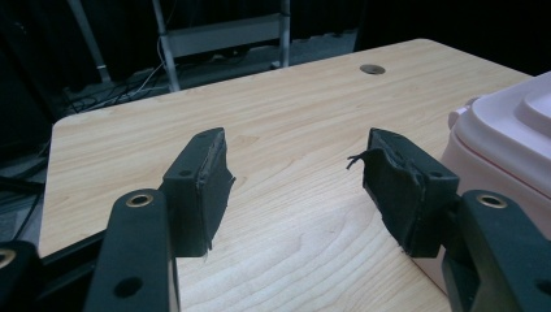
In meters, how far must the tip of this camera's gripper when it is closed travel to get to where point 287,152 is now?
0.252

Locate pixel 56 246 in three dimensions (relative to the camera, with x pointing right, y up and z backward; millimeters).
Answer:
(-204, -84, -260)

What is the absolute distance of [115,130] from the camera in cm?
39.9

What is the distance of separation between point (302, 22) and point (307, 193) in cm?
230.8

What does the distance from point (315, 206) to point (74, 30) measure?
2.034 metres

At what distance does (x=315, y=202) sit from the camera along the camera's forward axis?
0.302 m

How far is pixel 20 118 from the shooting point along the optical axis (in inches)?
45.83

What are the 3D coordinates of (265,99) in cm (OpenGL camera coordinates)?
(-1.6, 9.4, -46.6)

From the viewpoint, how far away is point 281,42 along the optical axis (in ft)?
5.971

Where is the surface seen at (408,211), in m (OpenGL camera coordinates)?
(0.038, -0.016, -0.081)

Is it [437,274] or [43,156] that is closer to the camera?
[437,274]

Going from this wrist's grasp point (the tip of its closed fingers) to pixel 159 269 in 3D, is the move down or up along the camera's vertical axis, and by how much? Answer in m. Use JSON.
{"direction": "down", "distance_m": 0.019}

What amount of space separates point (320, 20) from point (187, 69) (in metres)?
1.183

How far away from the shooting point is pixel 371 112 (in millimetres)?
437

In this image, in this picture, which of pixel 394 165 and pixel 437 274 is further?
pixel 437 274

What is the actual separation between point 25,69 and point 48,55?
2.128 feet

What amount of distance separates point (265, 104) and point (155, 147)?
0.180 metres

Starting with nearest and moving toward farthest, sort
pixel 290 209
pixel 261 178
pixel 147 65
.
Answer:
pixel 290 209, pixel 261 178, pixel 147 65

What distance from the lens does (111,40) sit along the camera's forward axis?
1786 mm

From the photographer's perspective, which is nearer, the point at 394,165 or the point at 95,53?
the point at 394,165

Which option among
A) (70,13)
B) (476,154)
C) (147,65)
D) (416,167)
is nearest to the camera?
(416,167)

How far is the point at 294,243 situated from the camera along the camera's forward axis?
0.865 feet

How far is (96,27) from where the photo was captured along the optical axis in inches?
67.95

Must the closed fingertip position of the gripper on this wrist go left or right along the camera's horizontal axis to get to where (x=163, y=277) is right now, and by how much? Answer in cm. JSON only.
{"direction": "left", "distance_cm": 3.0}

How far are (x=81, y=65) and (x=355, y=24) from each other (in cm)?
219.2

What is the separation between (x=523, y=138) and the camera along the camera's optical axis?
15.4cm

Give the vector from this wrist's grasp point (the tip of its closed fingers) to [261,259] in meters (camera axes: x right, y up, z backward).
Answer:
(-0.022, -0.090, -0.140)
